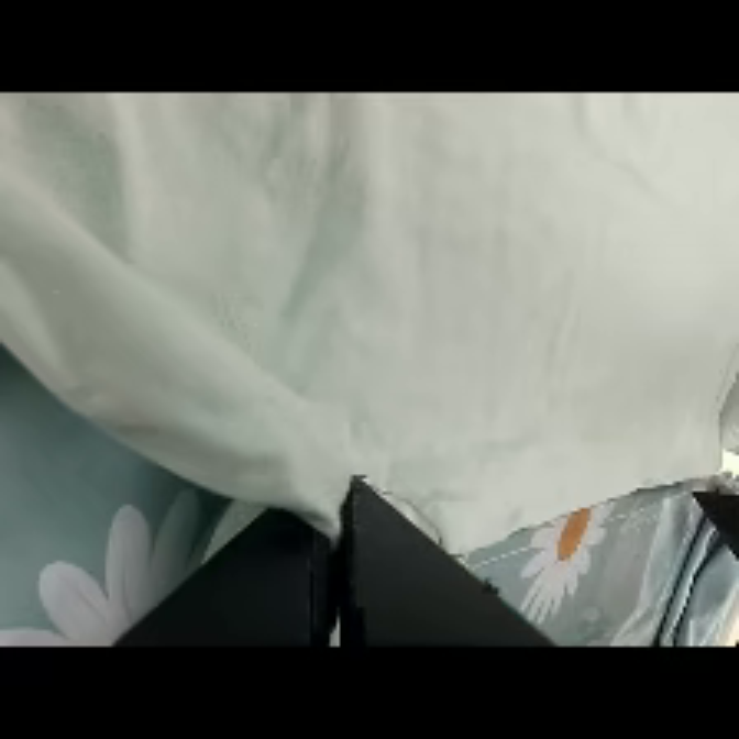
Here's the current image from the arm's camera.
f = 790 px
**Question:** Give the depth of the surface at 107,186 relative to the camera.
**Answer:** Looks like 181 mm.

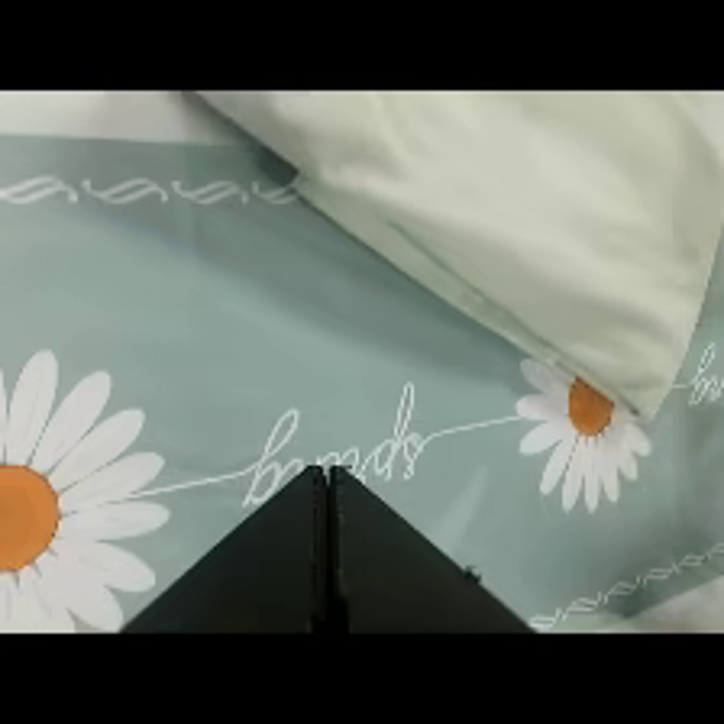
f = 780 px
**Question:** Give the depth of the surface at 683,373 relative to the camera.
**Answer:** Looks like 491 mm.

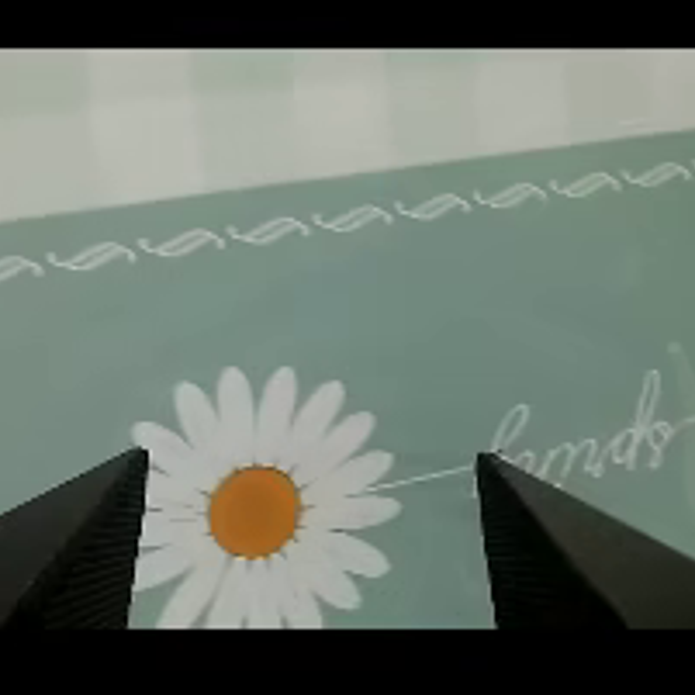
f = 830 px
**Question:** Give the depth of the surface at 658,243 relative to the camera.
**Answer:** Looks like 377 mm.

